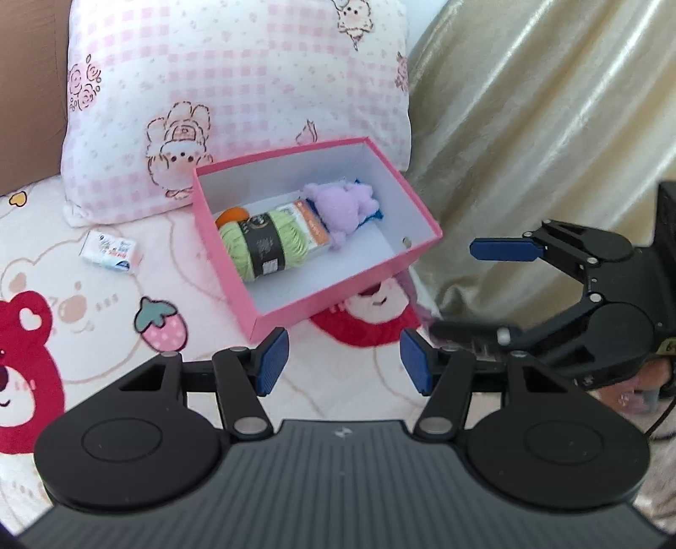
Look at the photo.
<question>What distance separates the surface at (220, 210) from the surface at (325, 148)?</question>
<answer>18.3 cm.</answer>
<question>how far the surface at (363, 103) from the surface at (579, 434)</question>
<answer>56.3 cm.</answer>
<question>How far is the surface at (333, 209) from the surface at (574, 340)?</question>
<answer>38.3 cm.</answer>
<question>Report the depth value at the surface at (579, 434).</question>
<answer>4.6 cm.</answer>
